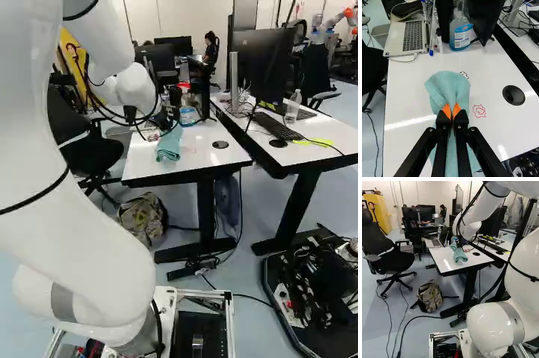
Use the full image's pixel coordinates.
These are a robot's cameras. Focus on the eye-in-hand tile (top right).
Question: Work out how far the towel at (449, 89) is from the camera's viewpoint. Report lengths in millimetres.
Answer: Around 193 millimetres

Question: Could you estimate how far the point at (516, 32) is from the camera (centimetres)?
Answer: Around 53.4 centimetres

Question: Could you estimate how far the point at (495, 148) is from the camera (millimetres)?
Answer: Around 261 millimetres

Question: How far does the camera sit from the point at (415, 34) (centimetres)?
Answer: Around 52.5 centimetres

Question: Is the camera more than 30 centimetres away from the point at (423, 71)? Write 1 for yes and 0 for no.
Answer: 1

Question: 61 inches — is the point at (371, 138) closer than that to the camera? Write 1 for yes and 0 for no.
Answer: 1

